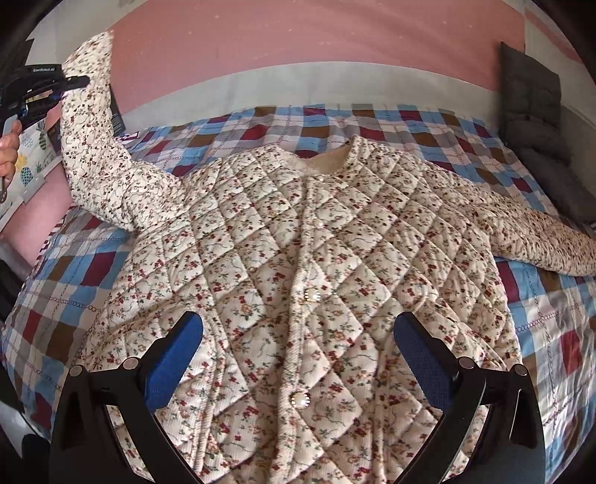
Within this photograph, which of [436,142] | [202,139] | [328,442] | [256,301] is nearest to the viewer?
[328,442]

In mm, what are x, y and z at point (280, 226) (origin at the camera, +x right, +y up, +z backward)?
(-19, 28, -277)

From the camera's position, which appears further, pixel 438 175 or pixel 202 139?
pixel 202 139

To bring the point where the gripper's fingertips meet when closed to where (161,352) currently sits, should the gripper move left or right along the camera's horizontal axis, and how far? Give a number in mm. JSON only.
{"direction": "left", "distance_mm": 56}

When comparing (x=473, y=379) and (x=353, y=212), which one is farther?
(x=353, y=212)

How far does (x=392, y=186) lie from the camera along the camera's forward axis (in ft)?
1.04

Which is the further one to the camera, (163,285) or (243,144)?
(243,144)

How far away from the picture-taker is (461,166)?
423mm

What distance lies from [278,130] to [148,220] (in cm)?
40.6

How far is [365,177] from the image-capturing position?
1.089 ft

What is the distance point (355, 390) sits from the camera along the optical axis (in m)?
0.15

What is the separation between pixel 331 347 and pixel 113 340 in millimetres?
220

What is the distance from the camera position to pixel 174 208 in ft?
0.97

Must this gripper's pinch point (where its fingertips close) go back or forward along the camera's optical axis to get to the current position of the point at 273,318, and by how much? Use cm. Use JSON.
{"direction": "forward", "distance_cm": 7.4}

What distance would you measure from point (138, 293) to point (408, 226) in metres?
0.33

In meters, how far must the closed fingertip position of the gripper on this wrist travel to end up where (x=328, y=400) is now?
0.09

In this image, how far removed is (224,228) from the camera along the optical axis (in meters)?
0.28

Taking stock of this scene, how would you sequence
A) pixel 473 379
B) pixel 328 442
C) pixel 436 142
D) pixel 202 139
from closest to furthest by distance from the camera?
pixel 473 379 → pixel 328 442 → pixel 436 142 → pixel 202 139

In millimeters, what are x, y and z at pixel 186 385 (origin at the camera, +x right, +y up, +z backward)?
(-91, -112, -149)

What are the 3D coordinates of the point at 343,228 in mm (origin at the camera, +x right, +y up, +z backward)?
(56, 25, -272)

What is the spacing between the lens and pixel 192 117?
2.267 ft

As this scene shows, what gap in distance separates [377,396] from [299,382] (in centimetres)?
6.5

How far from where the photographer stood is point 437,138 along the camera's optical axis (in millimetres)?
501

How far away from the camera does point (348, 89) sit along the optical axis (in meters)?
0.60

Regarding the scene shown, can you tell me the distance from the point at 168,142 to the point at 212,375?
0.68 meters

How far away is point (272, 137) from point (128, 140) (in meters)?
0.64

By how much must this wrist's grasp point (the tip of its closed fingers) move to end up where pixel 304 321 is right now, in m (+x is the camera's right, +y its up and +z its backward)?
(0.006, -0.026, -0.064)
